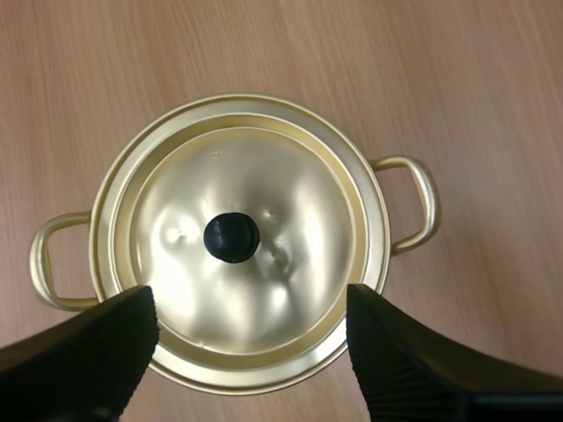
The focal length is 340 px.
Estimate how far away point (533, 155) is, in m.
0.270
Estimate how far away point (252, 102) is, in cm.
20.5
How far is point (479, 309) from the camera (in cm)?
25.6
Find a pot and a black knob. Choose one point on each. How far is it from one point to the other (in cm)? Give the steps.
Pot: at (192, 221), depth ≈ 20.4 cm
Black knob: at (231, 235), depth ≈ 16.8 cm
Offset in the image plane ≈ 3.0 cm
Depth offset = 20.4 - 16.8 = 3.6 cm
Straight-line distance = √(offset in the image plane² + depth offset²) = √(3.0² + 3.6²) = 4.7 cm
